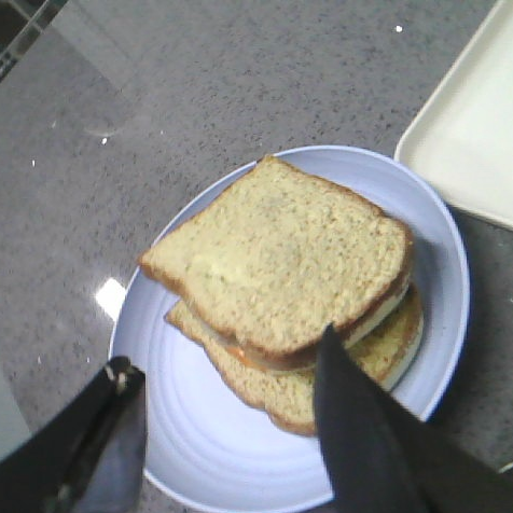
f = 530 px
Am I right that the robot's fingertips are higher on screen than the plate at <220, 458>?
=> Yes.
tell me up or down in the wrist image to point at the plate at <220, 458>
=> down
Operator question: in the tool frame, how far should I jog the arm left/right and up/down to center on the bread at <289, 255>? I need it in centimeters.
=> 3.4 right and 3.0 down
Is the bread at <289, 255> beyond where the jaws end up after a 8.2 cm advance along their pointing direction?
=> Yes.
